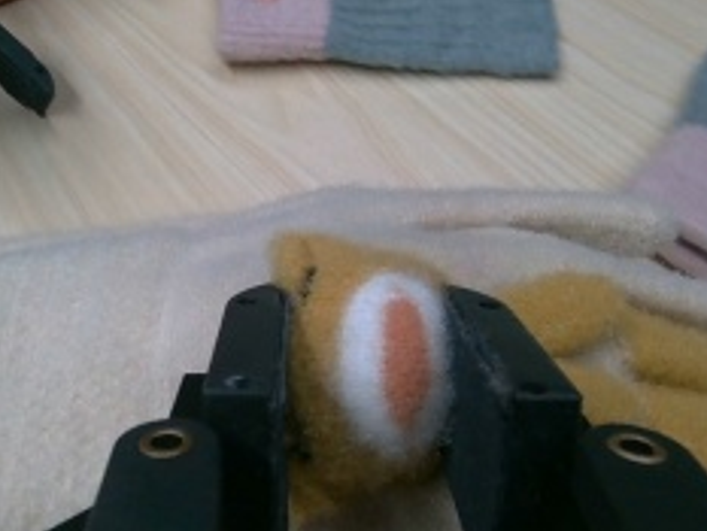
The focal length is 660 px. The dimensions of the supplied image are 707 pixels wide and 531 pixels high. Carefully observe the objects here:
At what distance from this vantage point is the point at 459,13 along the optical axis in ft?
1.00

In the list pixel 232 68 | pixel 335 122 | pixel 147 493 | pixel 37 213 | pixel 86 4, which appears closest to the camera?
pixel 147 493

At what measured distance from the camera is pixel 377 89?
0.29m

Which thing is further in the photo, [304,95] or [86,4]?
[86,4]

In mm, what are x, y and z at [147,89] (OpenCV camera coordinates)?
(-92, -78, 289)

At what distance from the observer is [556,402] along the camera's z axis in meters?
0.07

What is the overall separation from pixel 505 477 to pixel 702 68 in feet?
0.85

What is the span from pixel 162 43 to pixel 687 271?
24.0 cm

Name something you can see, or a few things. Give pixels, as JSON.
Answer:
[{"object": "mustard-yellow fleece glove", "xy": [626, 380]}]

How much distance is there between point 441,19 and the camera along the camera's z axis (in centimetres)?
30.1

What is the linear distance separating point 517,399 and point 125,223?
205 mm

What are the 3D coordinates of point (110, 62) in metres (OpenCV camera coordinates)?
(-0.113, -0.095, 0.301)

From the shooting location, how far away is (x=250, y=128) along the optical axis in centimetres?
27.3

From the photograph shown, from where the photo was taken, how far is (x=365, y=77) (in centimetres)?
29.1

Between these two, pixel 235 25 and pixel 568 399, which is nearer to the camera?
pixel 568 399

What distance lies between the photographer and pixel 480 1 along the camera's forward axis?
30.9 cm

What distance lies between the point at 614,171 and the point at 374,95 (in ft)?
0.33

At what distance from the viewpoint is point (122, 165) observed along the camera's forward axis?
26.2cm
